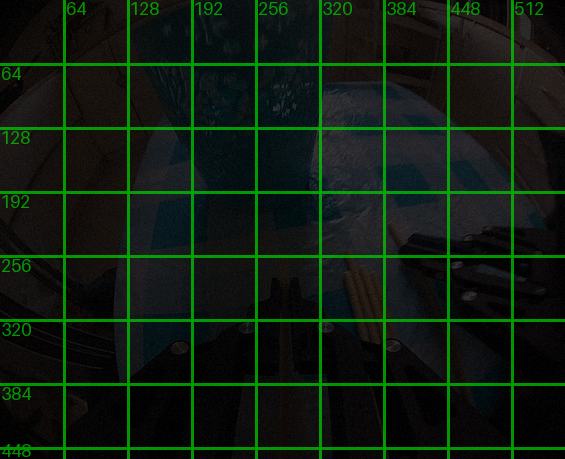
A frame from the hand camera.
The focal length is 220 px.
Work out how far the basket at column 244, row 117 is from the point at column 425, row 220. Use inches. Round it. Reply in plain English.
About 7 in, straight-line.

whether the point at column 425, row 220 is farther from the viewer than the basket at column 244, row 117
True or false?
True.

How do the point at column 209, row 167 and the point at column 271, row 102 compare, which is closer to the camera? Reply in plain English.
Should be the point at column 271, row 102.

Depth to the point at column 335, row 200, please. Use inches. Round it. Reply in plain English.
About 7 in.

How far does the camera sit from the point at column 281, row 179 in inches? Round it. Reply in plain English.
Close to 6 in.

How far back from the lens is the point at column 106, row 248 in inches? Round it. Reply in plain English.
27 in from the camera.

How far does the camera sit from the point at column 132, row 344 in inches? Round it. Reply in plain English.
Somewhere near 5 in.

